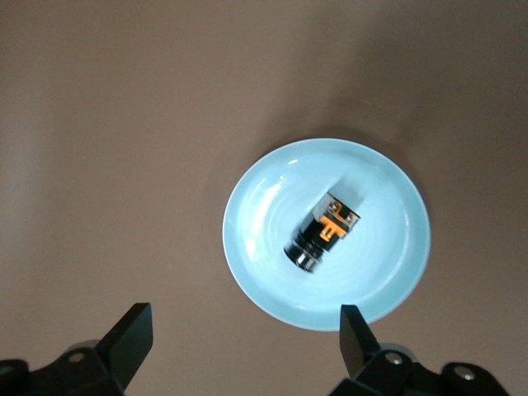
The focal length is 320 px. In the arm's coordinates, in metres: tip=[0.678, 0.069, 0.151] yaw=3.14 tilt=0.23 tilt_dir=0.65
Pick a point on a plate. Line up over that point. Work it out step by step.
Plate: pixel (265, 248)
Going straight down, the gripper lands at: (284, 232)
Offset right in the image ≈ -0.019 m
Offset up in the image ≈ -0.018 m
Image right, in the arm's axes = (cos(yaw), sin(yaw)) = (cos(3.14), sin(3.14)) = (-1.000, 0.002)
Image up, in the arm's axes = (-sin(yaw), cos(yaw)) = (-0.002, -1.000)
Move = offset right · image right + offset up · image up = -0.019 · (-1.000, 0.002) + (-0.018) · (-0.002, -1.000) = (0.019, 0.018) m
Target = tip + move = (0.678, 0.069) + (0.019, 0.018) = (0.697, 0.087) m
Length of the move = √(0.019² + 0.018²) = 0.026 m
Lined up to begin with (within 0.02 m)? 0.026 ≥ 0.02, so no
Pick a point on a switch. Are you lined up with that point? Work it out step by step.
Switch: pixel (323, 234)
Going straight down, the gripper lands at: (284, 232)
Offset right in the image ≈ 0.037 m
Offset up in the image ≈ 0.011 m
Image right, in the arm's axes = (cos(yaw), sin(yaw)) = (cos(3.14), sin(3.14)) = (-1.000, 0.002)
Image up, in the arm's axes = (-sin(yaw), cos(yaw)) = (-0.002, -1.000)
Move = offset right · image right + offset up · image up = 0.037 · (-1.000, 0.002) + 0.011 · (-0.002, -1.000) = (-0.037, -0.011) m
Target = tip + move = (0.678, 0.069) + (-0.037, -0.011) = (0.641, 0.058) m
Length of the move = √((-0.037)² + (-0.011)²) = 0.039 m
Lined up (within 0.02 m)? 0.039 ≥ 0.02, so no
